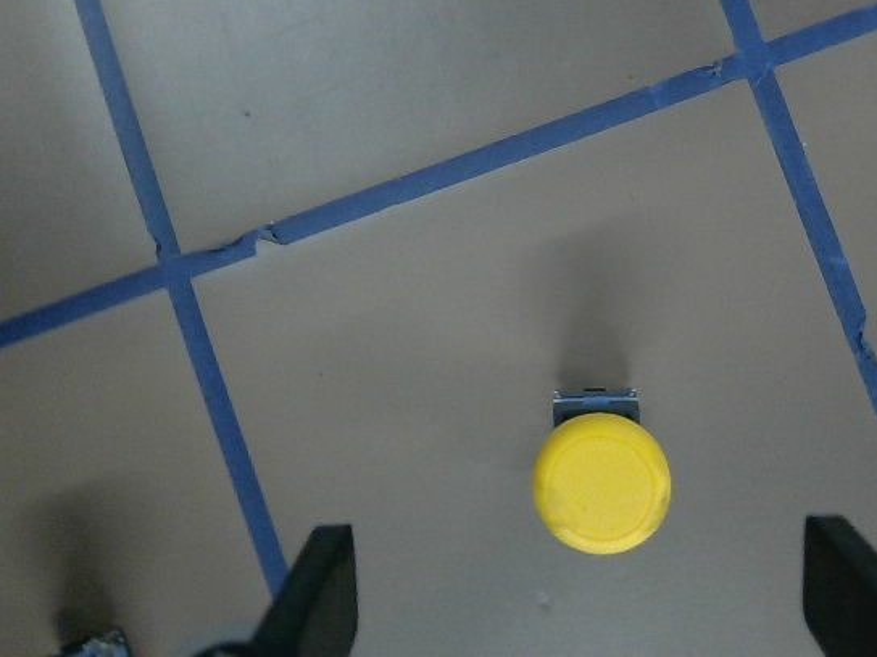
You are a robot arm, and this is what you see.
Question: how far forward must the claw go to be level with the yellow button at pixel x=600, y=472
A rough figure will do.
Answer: about 0.07 m

